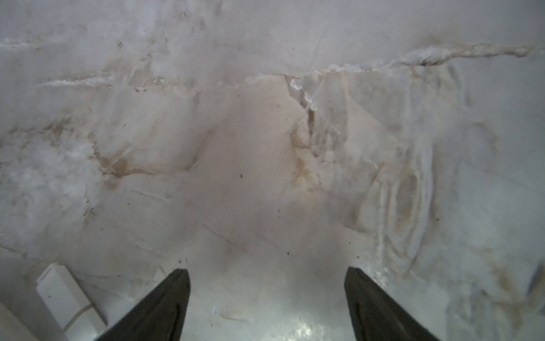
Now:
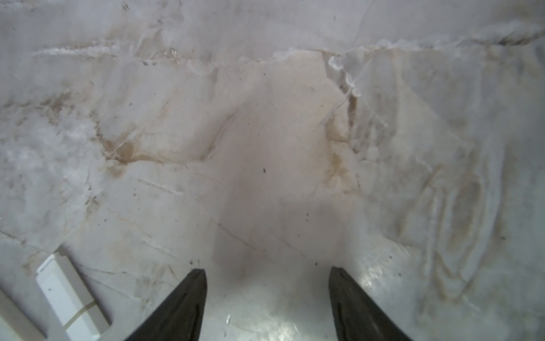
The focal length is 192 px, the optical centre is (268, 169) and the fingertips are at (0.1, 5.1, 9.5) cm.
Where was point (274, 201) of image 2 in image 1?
[250, 202]
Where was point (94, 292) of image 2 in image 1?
[90, 296]
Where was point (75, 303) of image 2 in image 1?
[73, 306]
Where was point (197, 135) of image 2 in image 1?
[183, 149]
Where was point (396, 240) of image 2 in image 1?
[353, 228]
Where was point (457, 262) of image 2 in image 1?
[403, 242]
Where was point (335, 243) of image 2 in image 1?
[303, 234]
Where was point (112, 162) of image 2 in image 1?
[108, 176]
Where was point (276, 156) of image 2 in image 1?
[250, 163]
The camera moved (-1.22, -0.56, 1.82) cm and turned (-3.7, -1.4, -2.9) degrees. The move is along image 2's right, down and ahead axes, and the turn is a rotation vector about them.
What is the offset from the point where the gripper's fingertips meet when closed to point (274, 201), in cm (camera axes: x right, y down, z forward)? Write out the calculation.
Match in image 1: (250, 202)
Lens distortion: small
Corrected for the turn = (250, 202) rotated by (3.7, 1.4, 2.9) degrees = (254, 188)
Parallax in x = 254 - 274 = -20 px
Pixels from centre = 254 - 268 = -14 px
Depth = (focal length × move right - pixels from centre × move ahead) / parallax = (192 × (-1.22) - (-14) × 1.82) / (-20) = (-234.24 - (-25.48)) / (-20) = -208.76 / (-20) = 10.4 cm
Right of the camera = (x - centre x) × depth / focal length = (274 - 268) × 10.4 / 192 = 0.3 cm
Down from the camera = (y - centre y) × depth / focal length = (201 - 169) × 10.4 / 192 = 1.7 cm
From the fingertips = (right, down, depth) - fingertips = (0.3, 1.7, 10.4) - (0.1, 5.1, 9.5) = (0.2, -3.4, 0.9) cm
Between the fingers? no
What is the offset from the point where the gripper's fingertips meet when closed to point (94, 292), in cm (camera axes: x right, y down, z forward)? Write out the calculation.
Match in image 1: (90, 296)
Lens distortion: small
Corrected for the turn = (90, 296) rotated by (3.7, 1.4, 2.9) degrees = (99, 268)
Parallax in y = 268 - 292 = -24 px
Pixels from centre = 268 - 169 = 99 px
Depth = (focal length × move down - pixels from centre × move ahead) / parallax = (192 × (-0.56) - 99 × 1.82) / (-24) = (-107.52 - 180.18) / (-24) = -287.7 / (-24) = 12.0 cm
Right of the camera ≈ -11.0 cm
Down from the camera ≈ 7.2 cm
From the fingertips = (right, down, depth) - fingertips = (-11.0, 7.2, 12.0) - (0.1, 5.1, 9.5) = (-11.1, 2.1, 2.5) cm
Between the fingers? no
